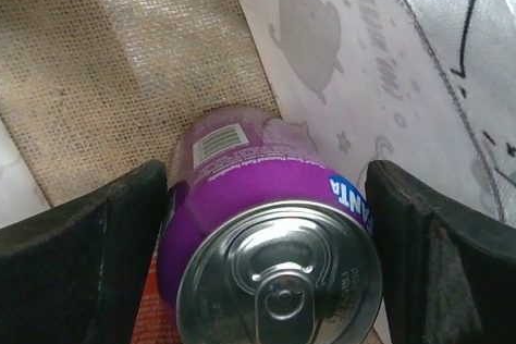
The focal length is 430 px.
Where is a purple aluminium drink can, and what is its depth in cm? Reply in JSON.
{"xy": [269, 273], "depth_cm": 10.5}
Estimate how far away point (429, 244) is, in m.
0.090
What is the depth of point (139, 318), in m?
0.128
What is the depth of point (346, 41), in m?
0.123
